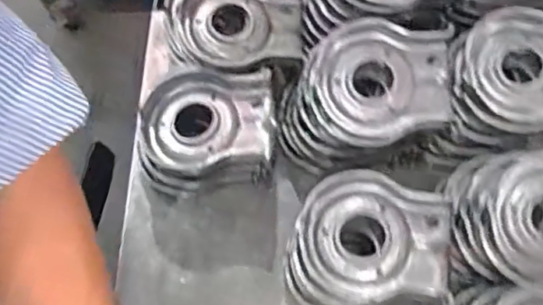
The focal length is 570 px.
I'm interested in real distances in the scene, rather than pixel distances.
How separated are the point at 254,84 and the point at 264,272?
0.186m

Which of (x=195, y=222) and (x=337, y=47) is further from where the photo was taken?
(x=195, y=222)

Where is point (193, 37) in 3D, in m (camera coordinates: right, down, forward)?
(-0.076, -0.112, 0.546)

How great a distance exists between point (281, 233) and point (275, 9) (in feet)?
0.740

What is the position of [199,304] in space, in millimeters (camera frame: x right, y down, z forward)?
(-71, 149, 554)

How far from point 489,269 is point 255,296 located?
0.708 ft

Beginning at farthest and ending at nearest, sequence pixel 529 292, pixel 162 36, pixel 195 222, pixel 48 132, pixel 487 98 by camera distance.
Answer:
pixel 162 36 > pixel 195 222 > pixel 487 98 > pixel 529 292 > pixel 48 132

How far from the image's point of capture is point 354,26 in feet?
1.681

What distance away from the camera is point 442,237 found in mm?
483

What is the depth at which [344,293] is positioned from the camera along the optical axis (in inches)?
18.60

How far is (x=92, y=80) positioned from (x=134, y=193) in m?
0.862

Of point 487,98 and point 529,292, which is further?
point 487,98

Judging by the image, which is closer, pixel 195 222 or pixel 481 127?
pixel 481 127

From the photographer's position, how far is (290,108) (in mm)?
584

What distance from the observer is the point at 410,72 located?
519 millimetres

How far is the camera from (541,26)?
53.5 cm

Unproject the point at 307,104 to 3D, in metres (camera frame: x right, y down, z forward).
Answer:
(0.034, -0.046, 0.544)

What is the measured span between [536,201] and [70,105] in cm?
39.5

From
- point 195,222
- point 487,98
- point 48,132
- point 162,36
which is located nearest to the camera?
point 48,132

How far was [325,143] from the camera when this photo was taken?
539mm

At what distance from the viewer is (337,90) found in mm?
514

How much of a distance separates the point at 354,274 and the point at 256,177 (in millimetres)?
160

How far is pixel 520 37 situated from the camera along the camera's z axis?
1.776ft
